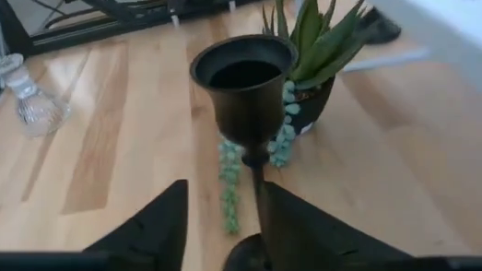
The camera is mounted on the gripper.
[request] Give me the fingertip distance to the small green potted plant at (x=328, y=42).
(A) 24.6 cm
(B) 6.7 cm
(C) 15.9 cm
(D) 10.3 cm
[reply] C
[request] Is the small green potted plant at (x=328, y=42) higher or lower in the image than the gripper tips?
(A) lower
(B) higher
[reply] B
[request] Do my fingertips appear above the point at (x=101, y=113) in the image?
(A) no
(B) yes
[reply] A
